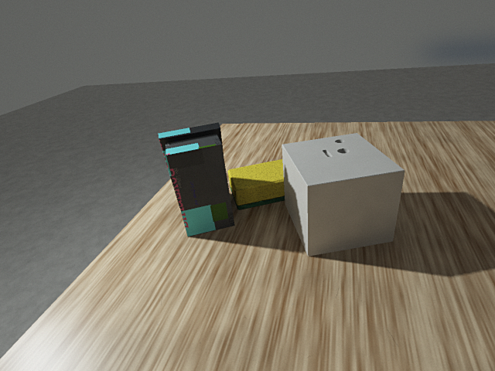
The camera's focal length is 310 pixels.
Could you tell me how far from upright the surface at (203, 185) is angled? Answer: 0°.
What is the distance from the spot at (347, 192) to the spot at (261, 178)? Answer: 0.131 m.
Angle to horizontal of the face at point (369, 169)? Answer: 0°.
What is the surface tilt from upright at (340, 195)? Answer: 0°.
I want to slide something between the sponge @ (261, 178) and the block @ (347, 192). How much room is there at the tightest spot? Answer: 0.007 m.
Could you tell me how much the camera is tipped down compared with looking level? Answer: 30°.
